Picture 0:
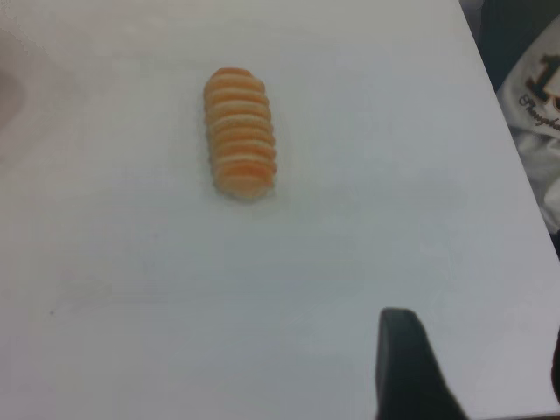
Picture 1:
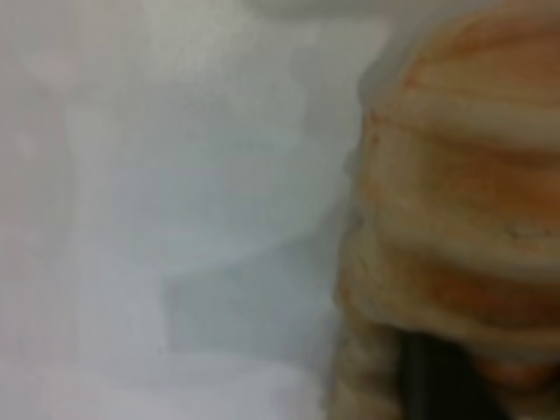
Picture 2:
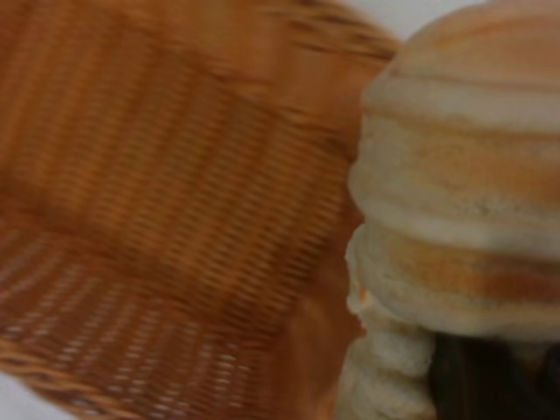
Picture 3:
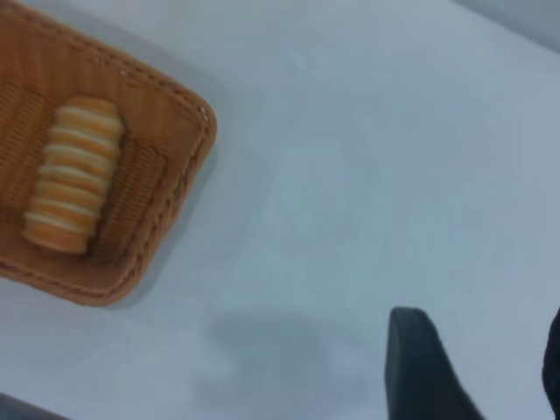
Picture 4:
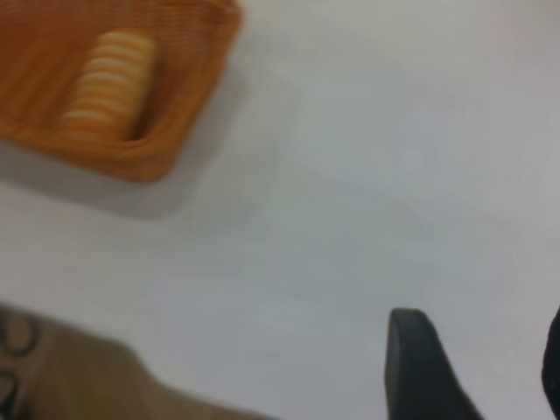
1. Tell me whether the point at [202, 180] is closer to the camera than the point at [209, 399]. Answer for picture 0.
no
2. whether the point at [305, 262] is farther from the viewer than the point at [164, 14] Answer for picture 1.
yes
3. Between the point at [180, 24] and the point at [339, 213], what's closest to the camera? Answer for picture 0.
I'd say the point at [339, 213].
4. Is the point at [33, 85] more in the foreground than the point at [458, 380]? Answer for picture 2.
no
